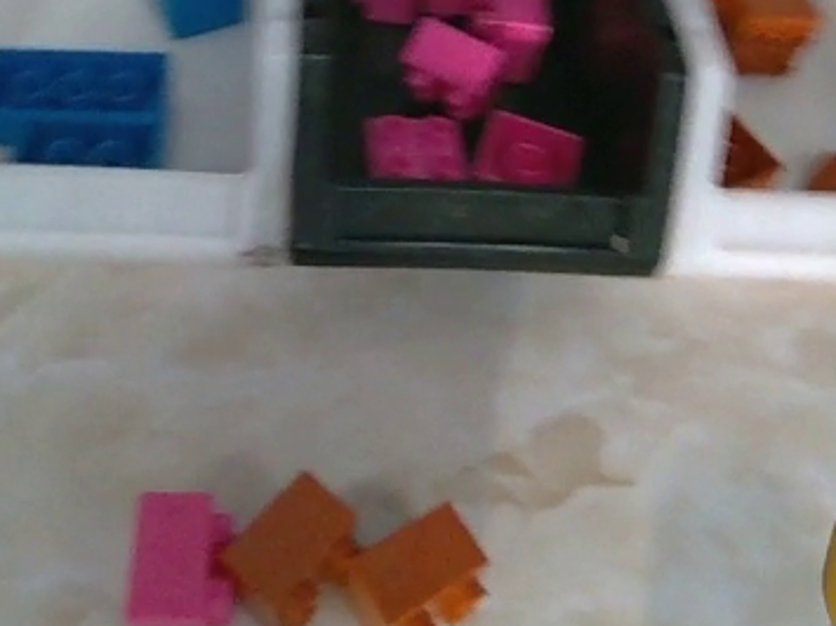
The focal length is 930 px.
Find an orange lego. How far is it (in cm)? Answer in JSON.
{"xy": [418, 573], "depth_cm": 23.2}
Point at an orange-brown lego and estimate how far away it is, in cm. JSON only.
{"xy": [297, 544], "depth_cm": 23.3}
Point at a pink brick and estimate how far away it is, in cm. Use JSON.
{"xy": [177, 603], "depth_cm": 22.3}
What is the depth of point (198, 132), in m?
0.349
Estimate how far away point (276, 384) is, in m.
0.293
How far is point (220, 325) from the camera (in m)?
0.305
